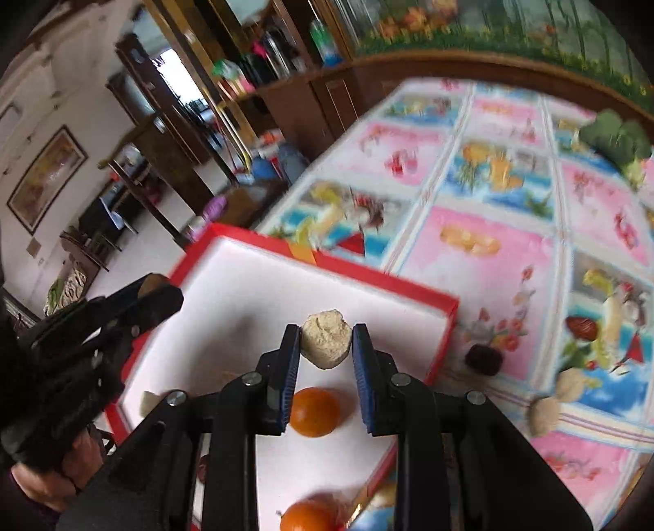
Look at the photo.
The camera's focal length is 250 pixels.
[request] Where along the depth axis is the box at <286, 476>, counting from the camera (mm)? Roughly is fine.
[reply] Around 118 millimeters.
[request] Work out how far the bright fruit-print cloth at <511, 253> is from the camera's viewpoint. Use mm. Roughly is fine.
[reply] Around 155 millimeters.
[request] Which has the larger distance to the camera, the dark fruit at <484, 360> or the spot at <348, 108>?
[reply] The spot at <348, 108>.
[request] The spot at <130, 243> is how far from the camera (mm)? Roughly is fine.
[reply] Around 2534 millimeters.
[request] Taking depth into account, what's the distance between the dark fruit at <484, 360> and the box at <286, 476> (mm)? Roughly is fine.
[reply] Around 141 millimeters.
